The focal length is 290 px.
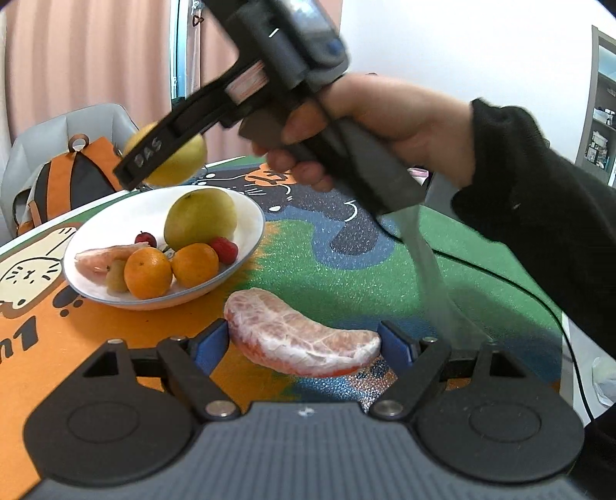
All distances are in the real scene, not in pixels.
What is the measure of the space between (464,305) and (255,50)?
0.864 ft

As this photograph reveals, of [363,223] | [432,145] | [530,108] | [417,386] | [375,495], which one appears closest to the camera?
[375,495]

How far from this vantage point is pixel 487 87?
158.7 cm

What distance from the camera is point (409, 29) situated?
1735 mm

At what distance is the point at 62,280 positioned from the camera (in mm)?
225

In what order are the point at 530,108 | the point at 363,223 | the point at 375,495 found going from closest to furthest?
the point at 375,495
the point at 363,223
the point at 530,108

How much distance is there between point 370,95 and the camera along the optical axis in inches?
5.56

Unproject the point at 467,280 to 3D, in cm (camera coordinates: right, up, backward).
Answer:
(17.6, -2.6, -27.5)

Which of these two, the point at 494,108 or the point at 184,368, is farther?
the point at 494,108

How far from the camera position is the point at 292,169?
0.182m

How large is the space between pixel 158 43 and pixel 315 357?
5.403 feet

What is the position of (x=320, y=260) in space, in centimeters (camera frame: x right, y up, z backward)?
(1.5, -0.4, -28.7)

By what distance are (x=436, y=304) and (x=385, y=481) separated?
231 millimetres

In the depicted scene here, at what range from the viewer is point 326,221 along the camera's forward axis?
355 mm

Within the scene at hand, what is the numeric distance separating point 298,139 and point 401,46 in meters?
2.565

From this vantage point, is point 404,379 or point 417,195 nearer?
point 404,379

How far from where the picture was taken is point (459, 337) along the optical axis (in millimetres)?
210

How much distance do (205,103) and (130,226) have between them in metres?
0.223

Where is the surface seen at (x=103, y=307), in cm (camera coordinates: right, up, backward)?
(-18.0, -4.6, -20.6)

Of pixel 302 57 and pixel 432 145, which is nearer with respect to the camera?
pixel 302 57

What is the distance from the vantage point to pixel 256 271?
266mm

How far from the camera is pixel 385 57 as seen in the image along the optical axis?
6.589 feet

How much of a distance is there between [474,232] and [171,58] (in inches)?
64.52
